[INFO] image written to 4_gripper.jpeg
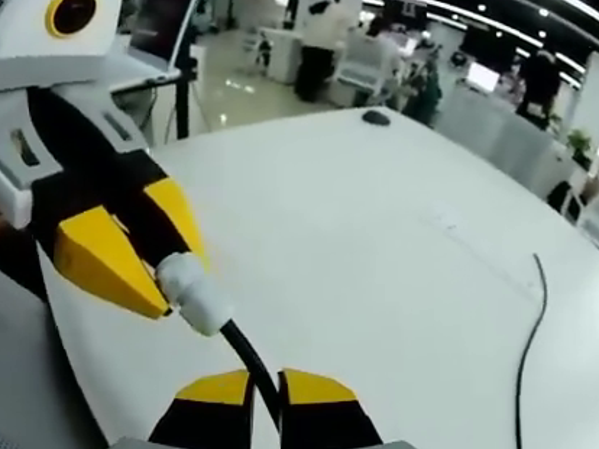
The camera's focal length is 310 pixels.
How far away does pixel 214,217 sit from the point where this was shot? Approx. 42.7 cm.
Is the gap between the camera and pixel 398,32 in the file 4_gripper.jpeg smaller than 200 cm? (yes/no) No.
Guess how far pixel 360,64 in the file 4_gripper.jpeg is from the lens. Approx. 263.3 cm.
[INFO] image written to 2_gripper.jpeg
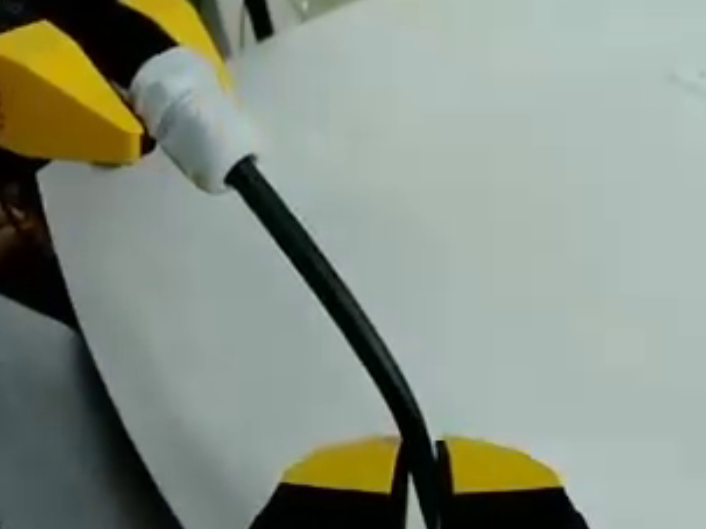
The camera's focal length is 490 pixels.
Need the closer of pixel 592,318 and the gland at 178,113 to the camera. The gland at 178,113.
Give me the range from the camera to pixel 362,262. Approx. 32.9 cm.
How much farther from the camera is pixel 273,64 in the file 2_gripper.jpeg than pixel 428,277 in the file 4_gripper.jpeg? 12.8 cm.
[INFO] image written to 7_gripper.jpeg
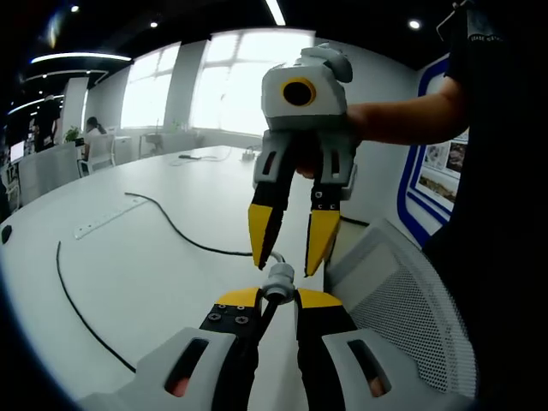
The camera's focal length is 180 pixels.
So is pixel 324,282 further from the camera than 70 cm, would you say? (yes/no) No.
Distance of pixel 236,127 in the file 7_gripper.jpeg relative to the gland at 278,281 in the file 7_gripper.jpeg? Approx. 278.3 cm.
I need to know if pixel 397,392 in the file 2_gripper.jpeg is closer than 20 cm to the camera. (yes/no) Yes.
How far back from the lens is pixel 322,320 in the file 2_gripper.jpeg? Approx. 30.3 cm.
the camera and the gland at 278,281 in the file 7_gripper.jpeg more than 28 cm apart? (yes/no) No.
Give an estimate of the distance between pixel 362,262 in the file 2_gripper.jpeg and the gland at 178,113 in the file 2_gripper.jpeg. Approx. 24.2 cm.
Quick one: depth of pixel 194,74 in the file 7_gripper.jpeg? Approx. 227.8 cm.
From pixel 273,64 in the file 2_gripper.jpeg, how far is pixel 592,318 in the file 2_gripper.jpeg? Approx. 45.7 cm.
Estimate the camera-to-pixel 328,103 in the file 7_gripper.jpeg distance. Approx. 12.9 cm.
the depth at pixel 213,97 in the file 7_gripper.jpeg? Approx. 241.9 cm.
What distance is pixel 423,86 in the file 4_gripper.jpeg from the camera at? Approx. 223.1 cm.
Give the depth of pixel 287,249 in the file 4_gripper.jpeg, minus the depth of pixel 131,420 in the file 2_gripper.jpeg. 13.2 cm.
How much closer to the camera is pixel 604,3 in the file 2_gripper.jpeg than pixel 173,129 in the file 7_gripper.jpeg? 216.0 cm.
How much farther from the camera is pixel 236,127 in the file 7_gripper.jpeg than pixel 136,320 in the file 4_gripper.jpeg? 224.2 cm.
